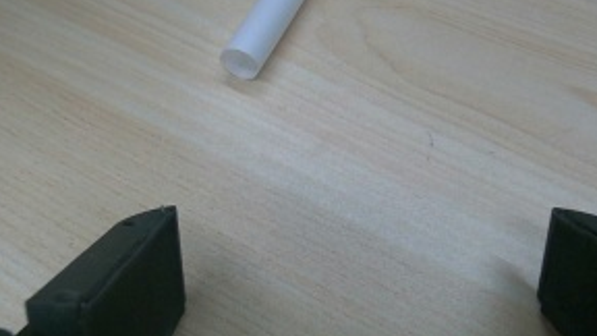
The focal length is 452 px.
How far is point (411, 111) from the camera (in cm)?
12.8
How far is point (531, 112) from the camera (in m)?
0.127
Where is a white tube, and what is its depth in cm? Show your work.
Location: (276, 9)
Endpoints: (260, 0), (292, 19)
Apparent span = sqrt((292 - 260)**2 + (19 - 0)**2) = 37 px
Physical span ~ 1.1 cm
Distance from the camera = focal length * physical span / apparent span = 452 * 1.1 / 37 = 13.4 cm
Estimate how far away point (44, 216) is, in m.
0.113
